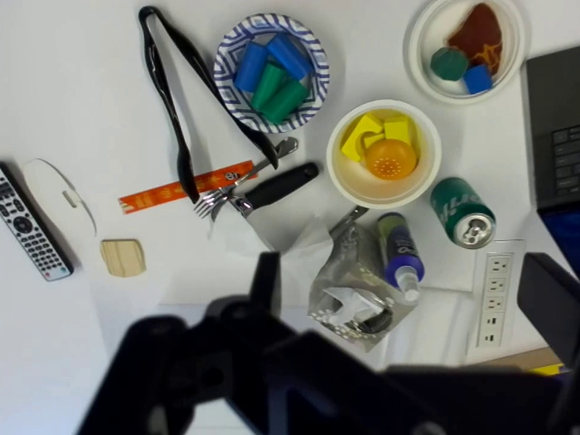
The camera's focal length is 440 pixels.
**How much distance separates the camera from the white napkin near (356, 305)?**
The white napkin near (356, 305) sits about 60.6 cm away.

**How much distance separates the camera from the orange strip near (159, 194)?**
The orange strip near (159, 194) sits about 70.9 cm away.

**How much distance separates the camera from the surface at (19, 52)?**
The surface at (19, 52) sits about 63.4 cm away.

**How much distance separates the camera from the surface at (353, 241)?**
The surface at (353, 241) sits about 67.1 cm away.

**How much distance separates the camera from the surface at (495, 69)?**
The surface at (495, 69) sits about 59.4 cm away.

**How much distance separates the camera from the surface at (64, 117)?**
The surface at (64, 117) sits about 66.7 cm away.

